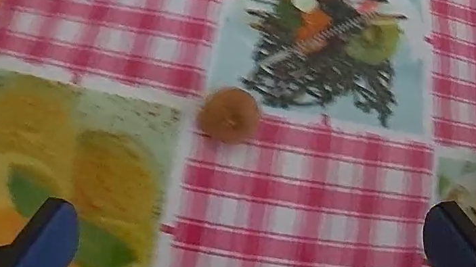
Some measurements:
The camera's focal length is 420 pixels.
Q: Not the length, the width: how wide is the brown fruit at 227,117, in cm?
A: 2.5cm.
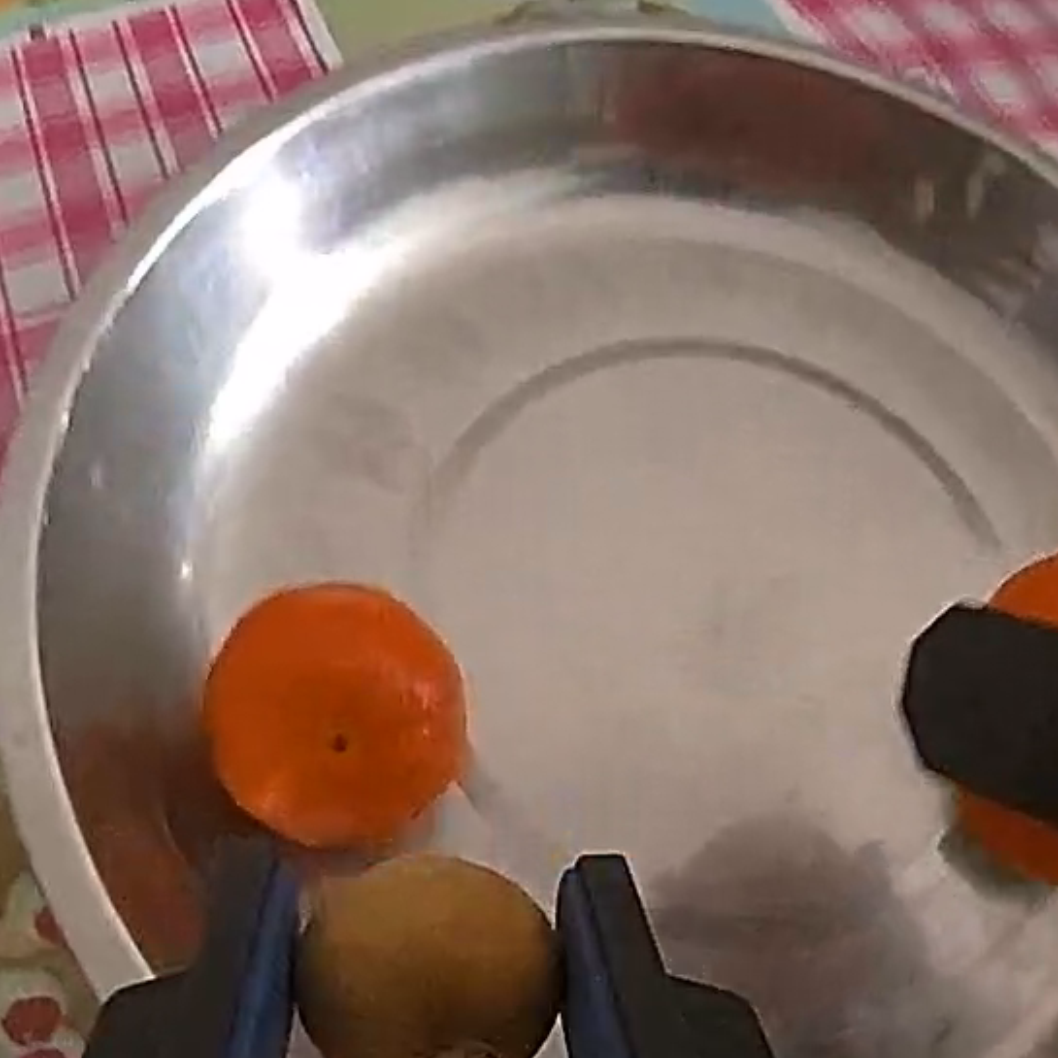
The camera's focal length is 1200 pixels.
Q: Not the length, the width: how wide is the orange at 332,707, in cm?
A: 3.7cm.
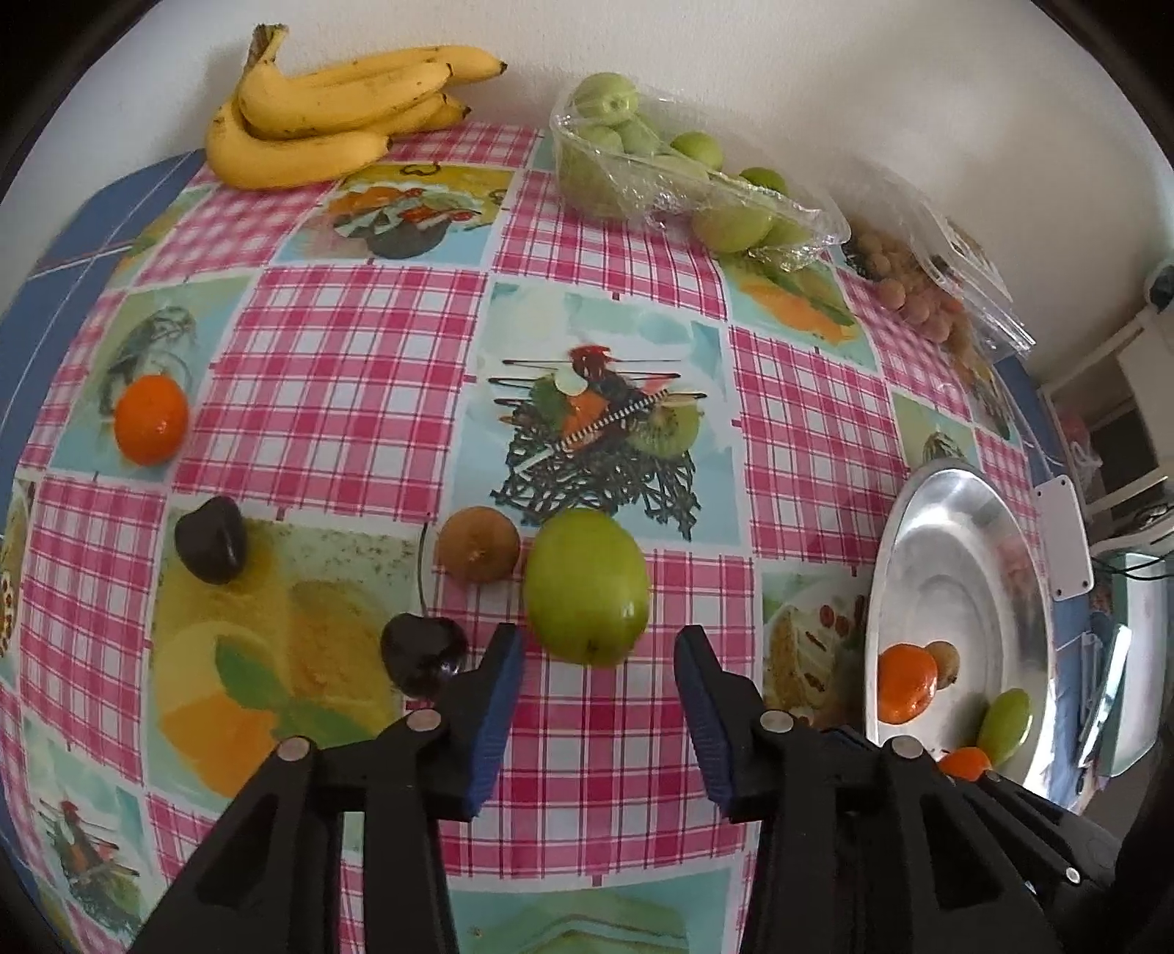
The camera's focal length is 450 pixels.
Q: Not the length, the width: how wide is the green fruit at 585,588, in cm?
A: 3.6cm.
